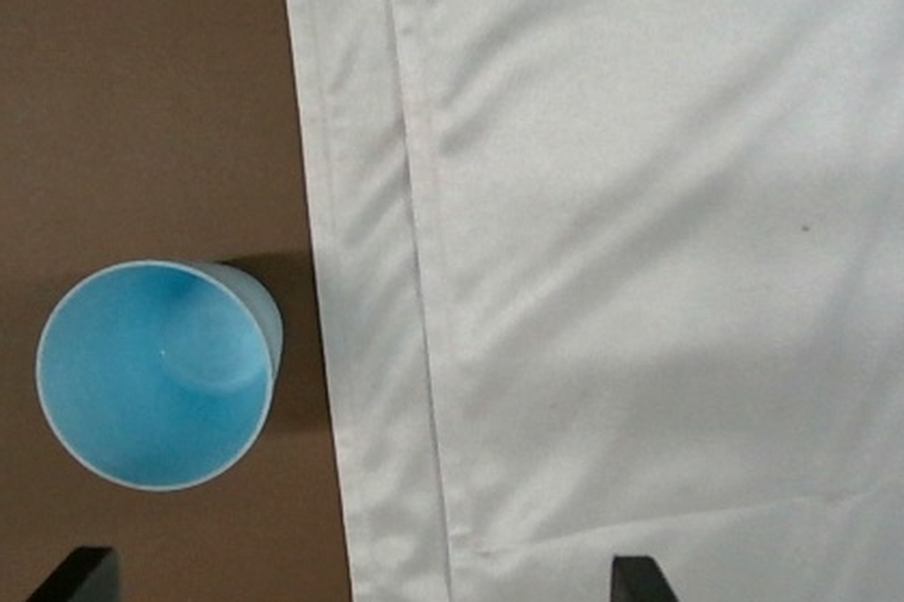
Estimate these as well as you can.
> Assuming grippers parked at each side edge of the image and the closer one picks things up, will the left gripper pick up the cloth at column 697, row 52?
No.
> Is nudging the blue cup at column 160, row 352 to the left in the camera frame the way to close the gap between it and the gripper?
No.
> Sharing only one half of the picture, right or left, which half would mostly leave out the blue cup at column 160, row 352?
Right.
